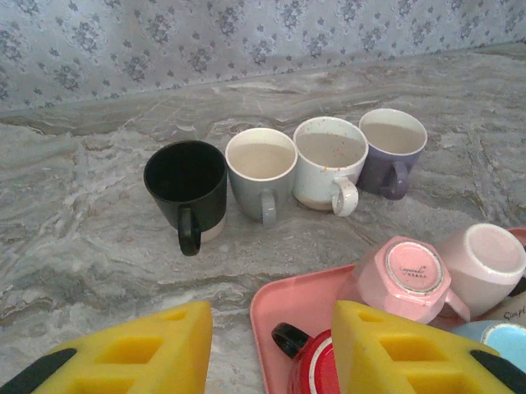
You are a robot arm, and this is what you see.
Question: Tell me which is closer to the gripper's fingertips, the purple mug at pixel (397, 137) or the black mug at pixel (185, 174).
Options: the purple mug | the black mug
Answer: the black mug

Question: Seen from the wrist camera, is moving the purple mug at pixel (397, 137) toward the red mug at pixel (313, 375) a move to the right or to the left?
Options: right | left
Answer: left

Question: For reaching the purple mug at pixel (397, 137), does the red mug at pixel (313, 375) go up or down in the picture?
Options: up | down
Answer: up

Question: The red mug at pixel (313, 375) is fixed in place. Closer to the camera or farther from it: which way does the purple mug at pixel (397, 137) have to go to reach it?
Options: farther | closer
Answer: closer

